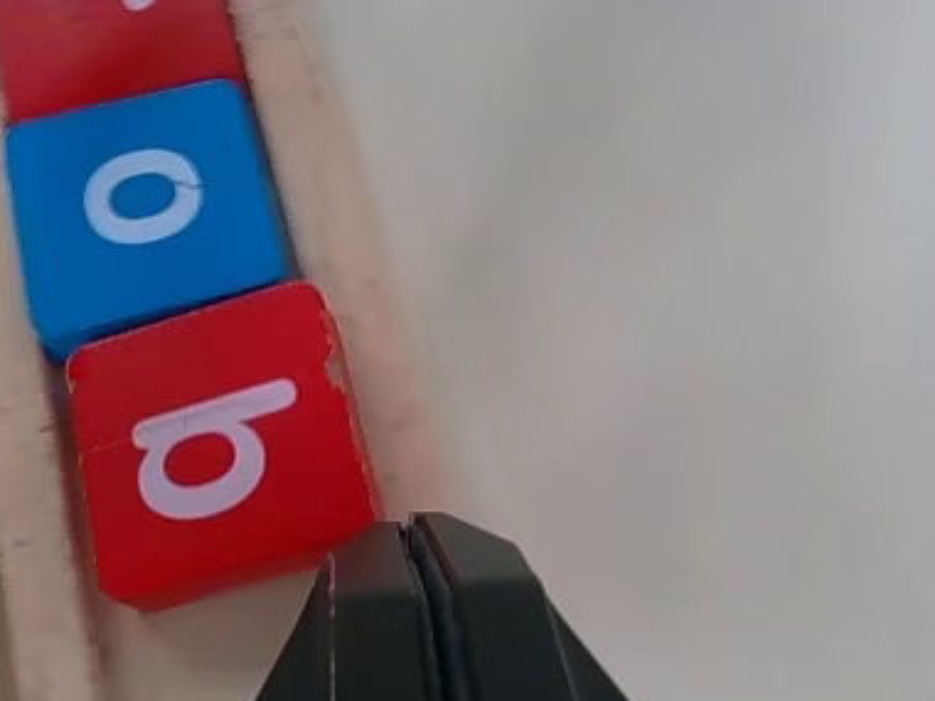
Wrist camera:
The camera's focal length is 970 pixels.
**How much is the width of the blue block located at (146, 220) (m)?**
0.032

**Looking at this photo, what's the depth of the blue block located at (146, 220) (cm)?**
11.9

